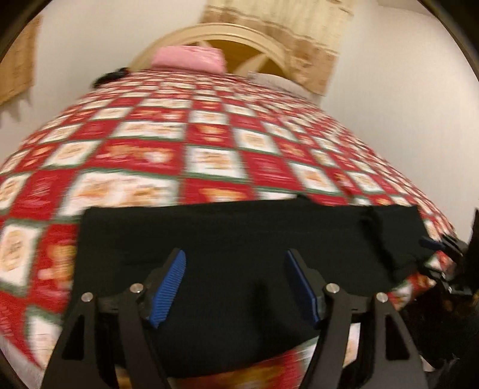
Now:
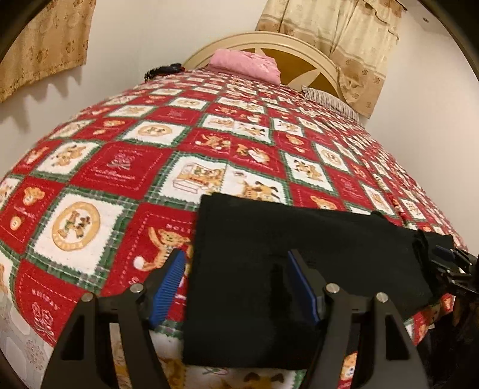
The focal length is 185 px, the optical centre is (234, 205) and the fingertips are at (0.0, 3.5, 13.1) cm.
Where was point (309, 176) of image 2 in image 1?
[212, 167]
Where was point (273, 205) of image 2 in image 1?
[138, 209]
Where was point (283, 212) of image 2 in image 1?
[144, 215]
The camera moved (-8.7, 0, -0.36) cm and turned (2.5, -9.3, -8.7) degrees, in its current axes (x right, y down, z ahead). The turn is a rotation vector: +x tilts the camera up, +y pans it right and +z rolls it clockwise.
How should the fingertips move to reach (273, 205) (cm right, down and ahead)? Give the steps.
Match in image 1: (138, 209)
Lens distortion: large, but it mostly cancels out here
Corrected for the turn = (138, 209) rotated by (-2.5, 9.3, 8.7) degrees = (173, 205)
Disparity in x = 173 - 273 = -100 px
Pixels from centre = 173 - 234 = -61 px
Depth = (focal length * move right - pixels from centre * move ahead) / disparity = (185 * (-8.7) - (-61) * (-0.36)) / (-100) = (-1609.5 - 21.96) / (-100) = -1631.46 / (-100) = 16.3 cm
Right of the camera = (x - centre x) * depth / focal length = (273 - 234) * 16.3 / 185 = 3.4 cm
Down from the camera = (y - centre y) * depth / focal length = (205 - 205) * 16.3 / 185 = 0.0 cm
Offset = (right, down, depth) - fingertips = (3.4, 0.0, 16.3) - (0.0, 3.5, 13.1) = (3.4, -3.5, 3.2) cm
If I closed now, would that point be between the fingertips? no
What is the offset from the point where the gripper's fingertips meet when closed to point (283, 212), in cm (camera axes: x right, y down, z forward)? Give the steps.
Match in image 1: (144, 215)
Lens distortion: small
Corrected for the turn = (144, 215) rotated by (-2.5, 9.3, 8.7) degrees = (177, 212)
Disparity in x = 177 - 283 = -106 px
Pixels from centre = 177 - 234 = -57 px
Depth = (focal length * move right - pixels from centre * move ahead) / disparity = (185 * (-8.7) - (-57) * (-0.36)) / (-106) = (-1609.5 - 20.52) / (-106) = -1630.02 / (-106) = 15.4 cm
Right of the camera = (x - centre x) * depth / focal length = (283 - 234) * 15.4 / 185 = 4.1 cm
Down from the camera = (y - centre y) * depth / focal length = (212 - 205) * 15.4 / 185 = 0.6 cm
Offset = (right, down, depth) - fingertips = (4.1, 0.6, 15.4) - (0.0, 3.5, 13.1) = (4.1, -2.9, 2.3) cm
If I closed now, would that point be between the fingertips? no
